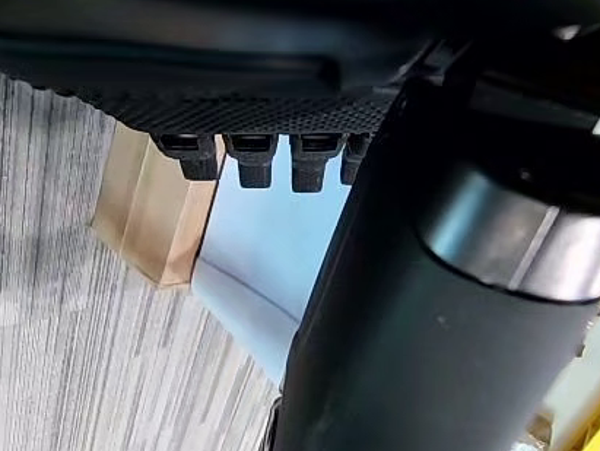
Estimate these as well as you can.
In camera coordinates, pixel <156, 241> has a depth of 59.7 centimeters.
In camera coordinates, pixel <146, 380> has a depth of 98.9 centimeters.
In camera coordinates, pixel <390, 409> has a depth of 6.7 centimeters.
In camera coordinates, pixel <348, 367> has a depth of 6.6 centimeters.
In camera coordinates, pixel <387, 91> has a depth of 6.1 centimeters.
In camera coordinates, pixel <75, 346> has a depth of 78.9 centimeters.
